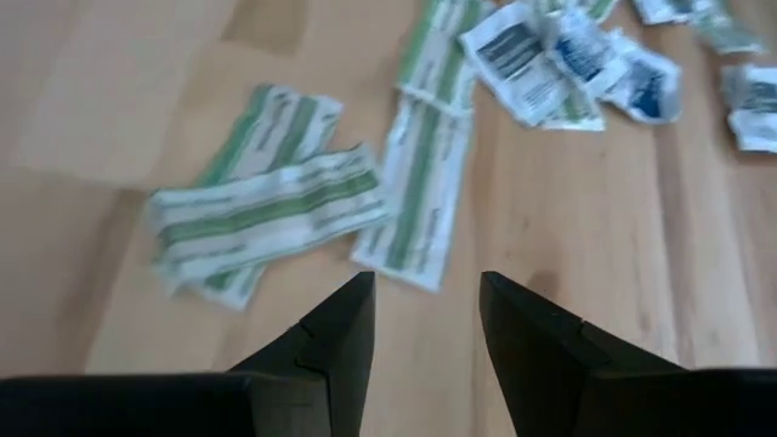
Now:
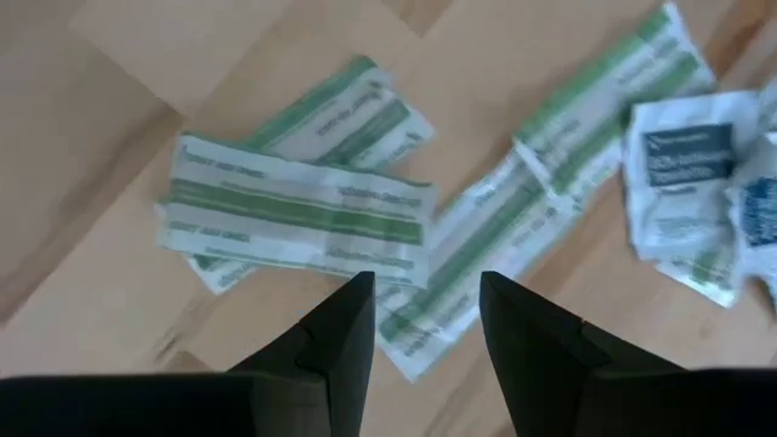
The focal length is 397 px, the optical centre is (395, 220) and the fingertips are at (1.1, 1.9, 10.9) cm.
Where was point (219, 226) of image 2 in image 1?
[217, 247]
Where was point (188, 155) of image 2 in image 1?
[165, 206]
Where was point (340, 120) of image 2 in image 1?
[270, 133]
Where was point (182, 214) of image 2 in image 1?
[183, 250]
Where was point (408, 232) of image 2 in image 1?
[365, 182]
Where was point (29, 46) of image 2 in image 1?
out of view
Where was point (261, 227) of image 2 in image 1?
[251, 233]
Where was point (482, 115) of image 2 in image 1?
[369, 82]
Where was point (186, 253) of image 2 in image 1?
[200, 281]
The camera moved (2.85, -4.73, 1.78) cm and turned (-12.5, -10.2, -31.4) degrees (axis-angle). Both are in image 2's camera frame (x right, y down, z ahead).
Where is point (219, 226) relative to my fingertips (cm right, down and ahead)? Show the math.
In image 1: (217, 247)
Lens distortion: small
Corrected for the turn = (217, 247) rotated by (12.5, 10.2, 31.4) degrees = (324, 89)
Disparity in y = 89 - 226 = -137 px
Pixels from centre = 89 - 220 = -131 px
Depth = (focal length * move down - pixels from centre * move ahead) / disparity = (397 * (-4.73) - (-131) * 1.78) / (-137) = (-1877.81 - (-233.18)) / (-137) = -1644.63 / (-137) = 12.0 cm
Right of the camera = (x - centre x) * depth / focal length = (219 - 395) * 12.0 / 397 = -5.3 cm
Down from the camera = (y - centre y) * depth / focal length = (226 - 220) * 12.0 / 397 = 0.2 cm
Offset = (right, down, depth) - fingertips = (-5.3, 0.2, 12.0) - (1.1, 1.9, 10.9) = (-6.4, -1.7, 1.1) cm
Between the fingers? no
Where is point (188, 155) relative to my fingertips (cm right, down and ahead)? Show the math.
In image 1: (165, 206)
Lens distortion: small
Corrected for the turn = (165, 206) rotated by (12.5, 10.2, 31.4) degrees = (300, 26)
Disparity in y = 26 - 155 = -129 px
Pixels from centre = 26 - 220 = -194 px
Depth = (focal length * move down - pixels from centre * move ahead) / disparity = (397 * (-4.73) - (-194) * 1.78) / (-129) = (-1877.81 - (-345.32)) / (-129) = -1532.49 / (-129) = 11.9 cm
Right of the camera = (x - centre x) * depth / focal length = (188 - 395) * 11.9 / 397 = -6.2 cm
Down from the camera = (y - centre y) * depth / focal length = (155 - 220) * 11.9 / 397 = -1.9 cm
Offset = (right, down, depth) - fingertips = (-6.2, -1.9, 11.9) - (1.1, 1.9, 10.9) = (-7.3, -3.8, 1.0) cm
Between the fingers? no
